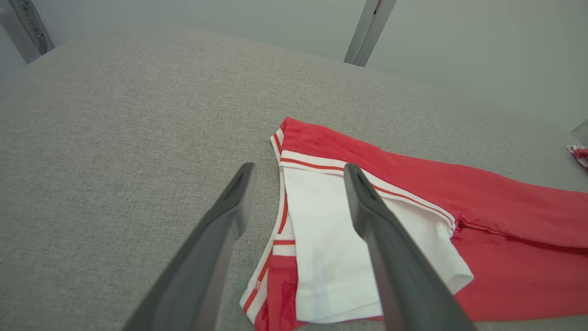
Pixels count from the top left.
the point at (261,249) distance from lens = 16.6 centimetres.
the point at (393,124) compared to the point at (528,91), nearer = The point at (393,124).
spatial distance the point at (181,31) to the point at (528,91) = 108.6 centimetres.
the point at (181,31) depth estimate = 35.9 centimetres.
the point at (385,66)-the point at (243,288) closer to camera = The point at (243,288).
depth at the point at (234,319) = 14.0 centimetres.
